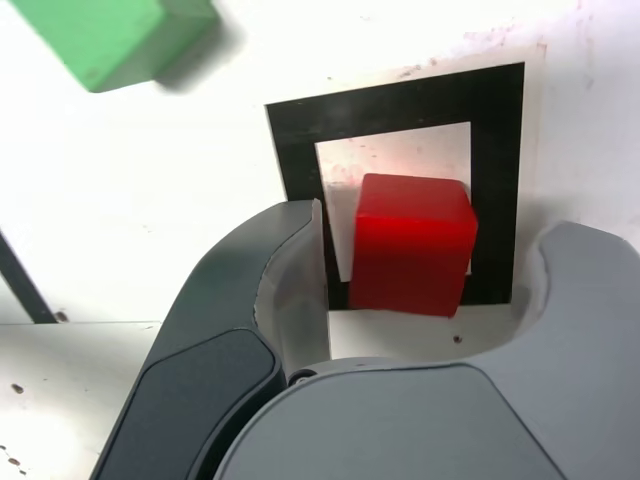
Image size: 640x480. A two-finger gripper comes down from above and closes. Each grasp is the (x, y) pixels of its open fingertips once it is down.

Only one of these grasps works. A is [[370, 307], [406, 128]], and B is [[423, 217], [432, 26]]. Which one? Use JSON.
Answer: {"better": "A", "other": "finger_hits_object"}

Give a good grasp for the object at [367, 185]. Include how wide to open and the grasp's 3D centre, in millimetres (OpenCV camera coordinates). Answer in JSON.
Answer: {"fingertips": [[332, 224], [481, 237]], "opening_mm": 62, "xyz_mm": [37, -4, 164]}

